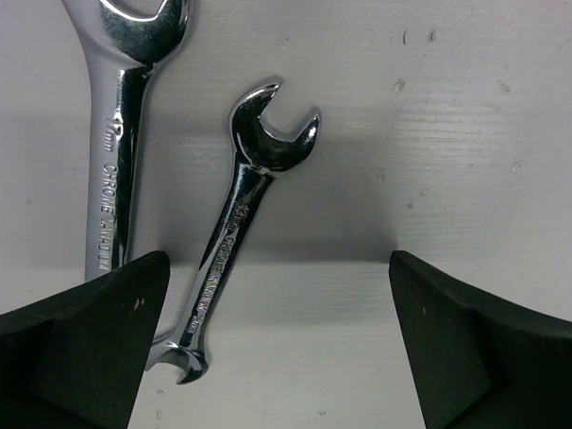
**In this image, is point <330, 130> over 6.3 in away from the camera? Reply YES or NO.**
NO

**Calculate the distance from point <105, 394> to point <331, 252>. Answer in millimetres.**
about 89 mm

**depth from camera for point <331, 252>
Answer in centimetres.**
about 14.7 cm

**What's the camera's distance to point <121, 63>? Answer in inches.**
about 4.2 in

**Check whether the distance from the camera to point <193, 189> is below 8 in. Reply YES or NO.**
YES

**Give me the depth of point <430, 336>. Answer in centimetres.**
about 10.3 cm

